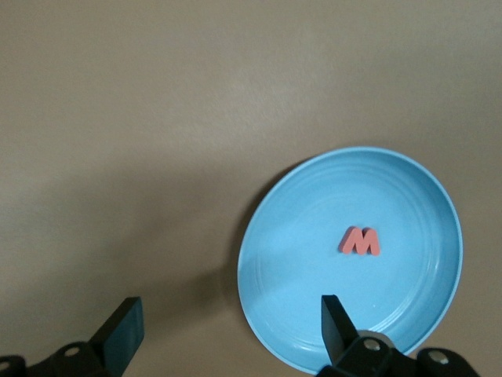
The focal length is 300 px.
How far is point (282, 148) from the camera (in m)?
0.25
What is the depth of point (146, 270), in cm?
24.8
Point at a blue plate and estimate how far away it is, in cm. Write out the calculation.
Location: (396, 294)
Opposite edges: (238, 280), (461, 232)
Apparent size = sqrt((461 - 238)**2 + (280 - 232)**2) = 228 px
Real size ~ 19.4 cm
Depth = focal length * real size / apparent size = 300 * 19.4 / 228 = 25.5 cm
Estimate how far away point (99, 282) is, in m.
0.24
